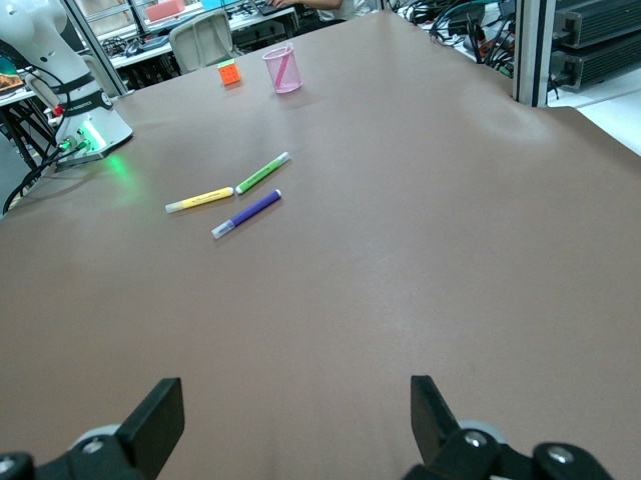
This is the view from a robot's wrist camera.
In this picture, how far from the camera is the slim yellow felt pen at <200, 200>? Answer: It's roughly 70.7 cm from the lens.
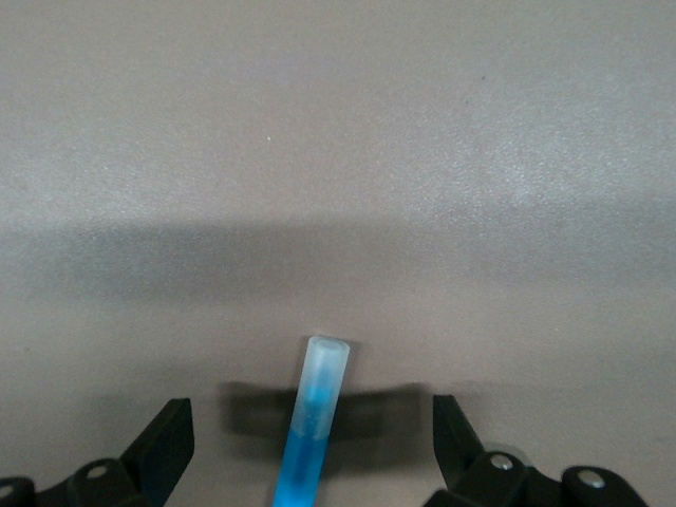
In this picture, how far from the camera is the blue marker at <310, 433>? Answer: It's roughly 14.9 cm from the lens.
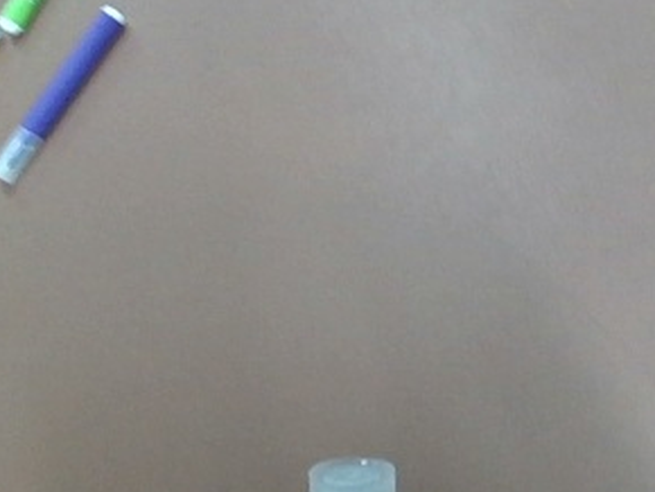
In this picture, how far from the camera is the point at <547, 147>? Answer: It's roughly 43.4 cm from the lens.
